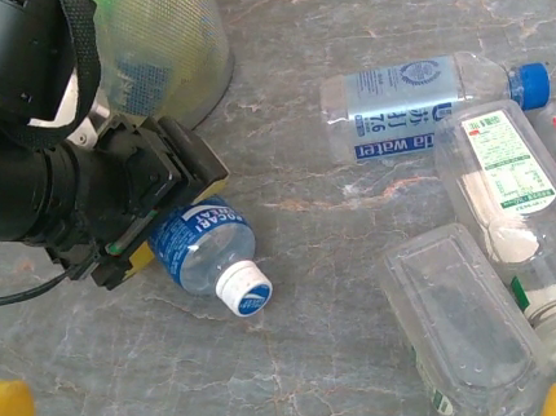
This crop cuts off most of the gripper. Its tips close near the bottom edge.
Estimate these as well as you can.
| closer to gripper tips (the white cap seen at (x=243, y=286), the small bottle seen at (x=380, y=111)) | white cap |
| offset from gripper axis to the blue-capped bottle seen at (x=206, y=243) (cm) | left: 5.0, down: 7.9 |
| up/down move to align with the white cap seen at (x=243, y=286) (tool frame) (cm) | down: 10.3 |
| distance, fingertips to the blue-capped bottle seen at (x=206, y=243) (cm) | 22.5 |
